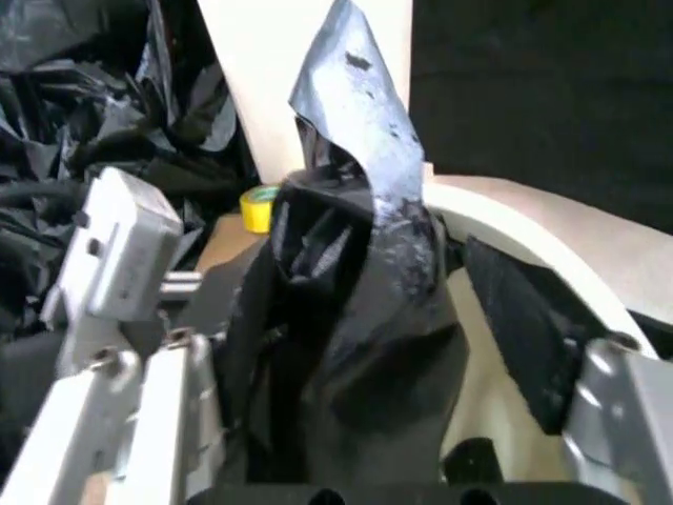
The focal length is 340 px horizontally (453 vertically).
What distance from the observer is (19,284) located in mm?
610

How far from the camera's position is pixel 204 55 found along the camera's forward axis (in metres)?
0.68

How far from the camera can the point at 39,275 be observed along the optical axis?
2.037ft

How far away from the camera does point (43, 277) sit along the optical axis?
62.2cm

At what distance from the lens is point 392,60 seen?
466 mm

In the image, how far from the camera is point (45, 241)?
23.91 inches

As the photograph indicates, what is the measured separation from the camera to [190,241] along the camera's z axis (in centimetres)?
70.0

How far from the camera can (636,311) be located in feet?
1.52

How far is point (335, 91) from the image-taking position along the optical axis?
13.5cm
